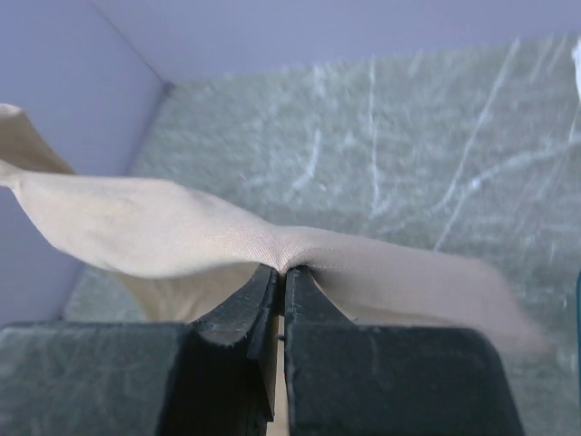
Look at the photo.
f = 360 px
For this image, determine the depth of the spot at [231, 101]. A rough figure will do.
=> ~80 centimetres
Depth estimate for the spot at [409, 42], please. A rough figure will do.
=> ~64 centimetres
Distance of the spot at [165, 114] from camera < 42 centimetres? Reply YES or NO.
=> NO
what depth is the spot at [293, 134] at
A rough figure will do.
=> ~69 centimetres
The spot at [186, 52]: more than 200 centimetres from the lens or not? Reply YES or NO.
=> NO
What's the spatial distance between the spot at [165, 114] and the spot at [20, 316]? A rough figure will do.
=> ~54 centimetres
